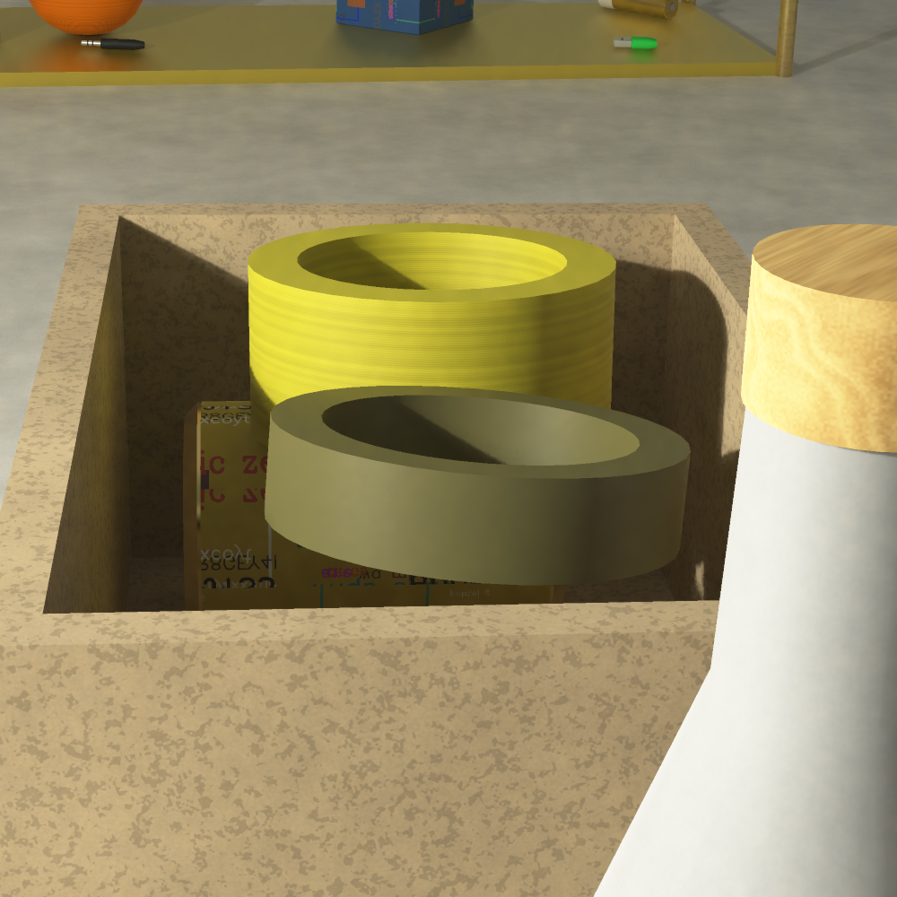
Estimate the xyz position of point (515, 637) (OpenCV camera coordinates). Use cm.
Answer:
(1.2, 3.5, 38.9)

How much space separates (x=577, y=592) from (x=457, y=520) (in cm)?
22.8

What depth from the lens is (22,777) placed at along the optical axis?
0.390 meters

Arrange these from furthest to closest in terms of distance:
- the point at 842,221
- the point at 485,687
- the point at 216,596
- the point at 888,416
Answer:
the point at 842,221 → the point at 216,596 → the point at 485,687 → the point at 888,416

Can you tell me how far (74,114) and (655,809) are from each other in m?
1.089

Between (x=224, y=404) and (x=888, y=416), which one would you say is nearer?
(x=888, y=416)

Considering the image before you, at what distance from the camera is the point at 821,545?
0.232 meters

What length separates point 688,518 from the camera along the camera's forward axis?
647mm

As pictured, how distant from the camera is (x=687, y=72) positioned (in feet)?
4.692

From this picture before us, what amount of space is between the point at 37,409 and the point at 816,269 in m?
0.295

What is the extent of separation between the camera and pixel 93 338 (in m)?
0.538

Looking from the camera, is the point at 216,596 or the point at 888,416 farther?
the point at 216,596

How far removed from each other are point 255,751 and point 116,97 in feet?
3.267

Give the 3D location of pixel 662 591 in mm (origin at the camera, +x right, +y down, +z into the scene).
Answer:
(69, 46, 675)

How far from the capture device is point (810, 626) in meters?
0.235

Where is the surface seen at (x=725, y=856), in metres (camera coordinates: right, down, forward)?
(0.032, 0.048, 0.245)

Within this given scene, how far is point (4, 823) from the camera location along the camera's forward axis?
0.394 metres

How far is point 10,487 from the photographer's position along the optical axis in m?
0.447

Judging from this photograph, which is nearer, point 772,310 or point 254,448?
point 772,310

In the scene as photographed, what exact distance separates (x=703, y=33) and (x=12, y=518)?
1176 mm

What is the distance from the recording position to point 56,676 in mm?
383

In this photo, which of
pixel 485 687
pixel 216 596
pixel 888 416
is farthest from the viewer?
pixel 216 596

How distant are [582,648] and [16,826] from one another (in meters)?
0.112
